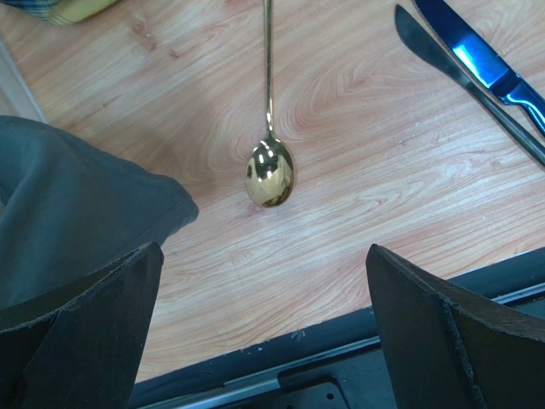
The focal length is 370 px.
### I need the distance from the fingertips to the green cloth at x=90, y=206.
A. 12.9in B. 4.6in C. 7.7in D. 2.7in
B. 4.6in

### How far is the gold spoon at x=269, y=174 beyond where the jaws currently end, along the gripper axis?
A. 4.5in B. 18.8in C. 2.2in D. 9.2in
A. 4.5in

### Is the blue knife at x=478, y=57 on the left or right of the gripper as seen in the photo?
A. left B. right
B. right

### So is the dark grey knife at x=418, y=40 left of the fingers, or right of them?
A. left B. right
B. right

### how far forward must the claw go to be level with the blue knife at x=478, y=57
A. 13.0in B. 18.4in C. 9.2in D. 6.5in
D. 6.5in

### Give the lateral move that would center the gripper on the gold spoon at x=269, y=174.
right: 0.1in

